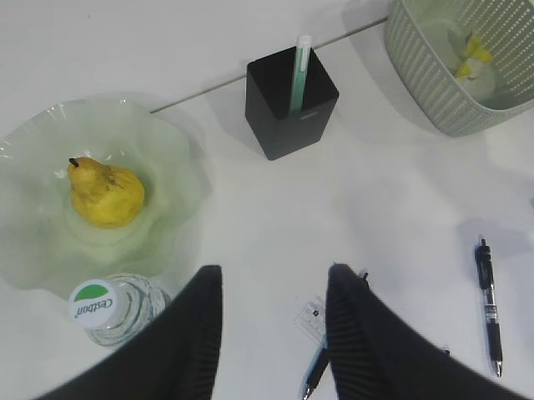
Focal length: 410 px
Is the gripper's right side, from the camera's view, the side facing the pear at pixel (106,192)?
A: no B: yes

A

Sweeping right in the camera image, does the gripper travel away from or toward the pear?
A: away from B: toward

A

